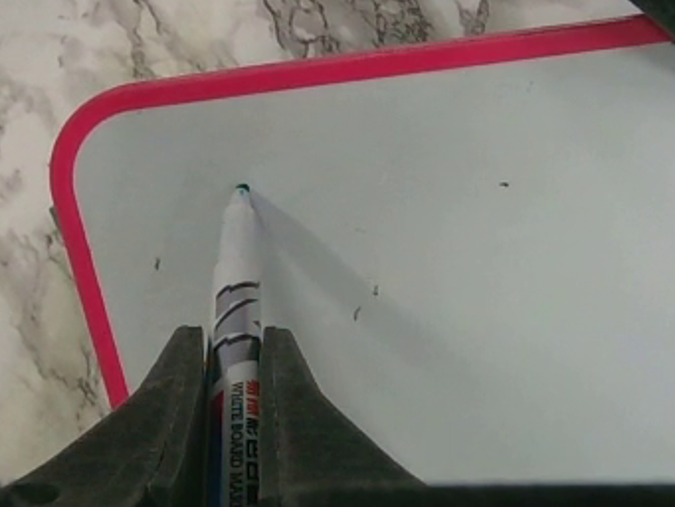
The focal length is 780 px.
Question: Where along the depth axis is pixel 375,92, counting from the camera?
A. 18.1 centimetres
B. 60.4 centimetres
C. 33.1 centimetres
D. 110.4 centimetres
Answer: A

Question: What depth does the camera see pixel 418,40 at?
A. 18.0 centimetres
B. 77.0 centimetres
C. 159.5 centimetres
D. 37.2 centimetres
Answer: D

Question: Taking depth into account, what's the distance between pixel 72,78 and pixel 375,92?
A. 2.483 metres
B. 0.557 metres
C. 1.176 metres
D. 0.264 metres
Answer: D

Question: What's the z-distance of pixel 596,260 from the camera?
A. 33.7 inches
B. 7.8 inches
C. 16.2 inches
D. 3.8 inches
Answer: B

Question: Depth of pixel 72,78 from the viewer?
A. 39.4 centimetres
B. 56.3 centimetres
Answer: A

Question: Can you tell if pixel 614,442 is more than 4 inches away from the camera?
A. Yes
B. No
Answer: A

